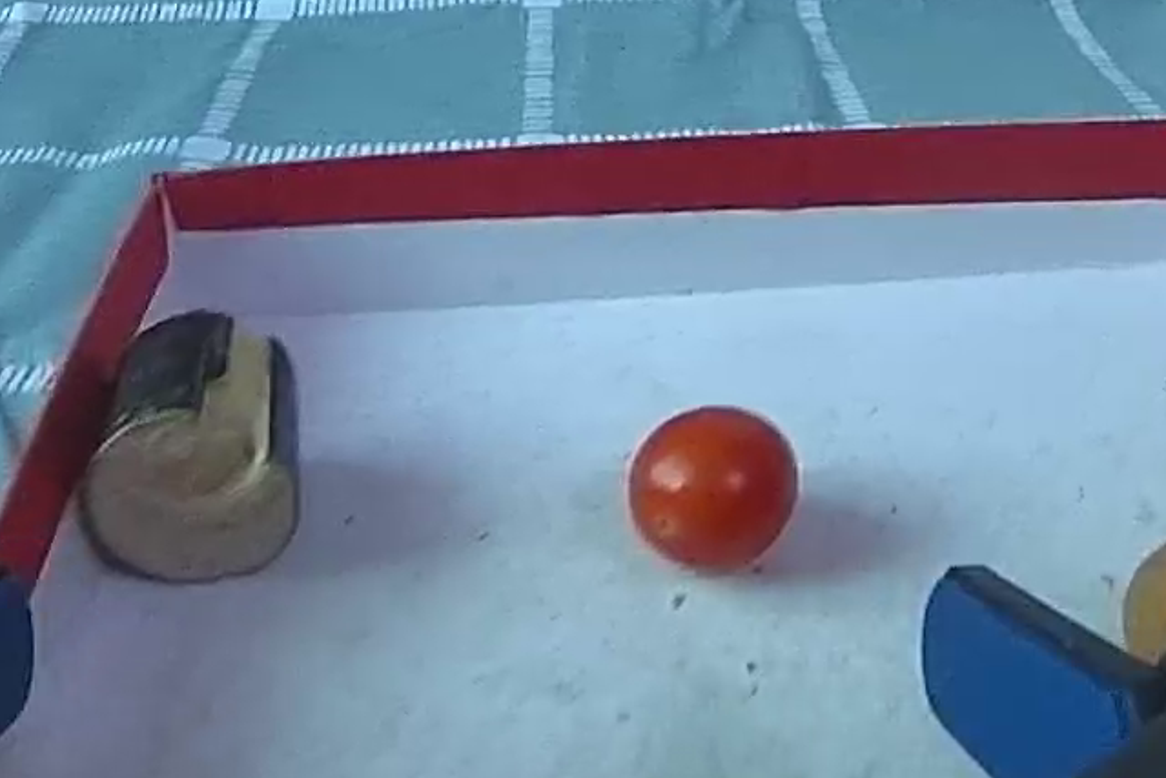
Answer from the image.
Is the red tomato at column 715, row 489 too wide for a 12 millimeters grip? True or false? true
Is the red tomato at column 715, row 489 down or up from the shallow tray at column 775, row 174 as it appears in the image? down
